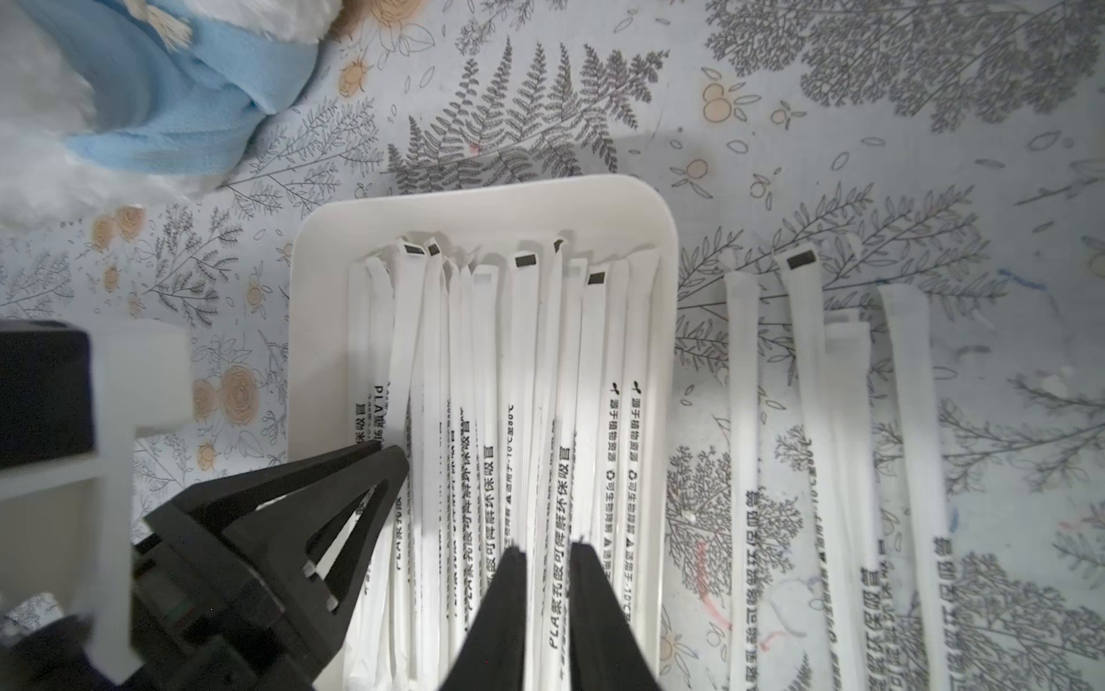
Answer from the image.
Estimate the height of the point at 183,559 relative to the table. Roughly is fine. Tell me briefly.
Relative to the table, the height of the point at 183,559 is 4 inches.
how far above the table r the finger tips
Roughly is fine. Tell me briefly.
To bring its tips level with the table, the hand must descend 4 inches.
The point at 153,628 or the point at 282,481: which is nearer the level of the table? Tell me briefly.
Of the point at 153,628 and the point at 282,481, the point at 282,481 is lower.
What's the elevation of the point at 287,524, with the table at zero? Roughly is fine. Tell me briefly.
Relative to the table, the height of the point at 287,524 is 3 inches.
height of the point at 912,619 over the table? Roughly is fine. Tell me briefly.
Measured up from the table, the point at 912,619 is at 0 inches.
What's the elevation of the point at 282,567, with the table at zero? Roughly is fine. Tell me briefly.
Relative to the table, the height of the point at 282,567 is 3 inches.
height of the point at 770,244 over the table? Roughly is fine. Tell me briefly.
Measured up from the table, the point at 770,244 is at 0 inches.
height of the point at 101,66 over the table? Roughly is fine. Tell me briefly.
Relative to the table, the height of the point at 101,66 is 4 inches.
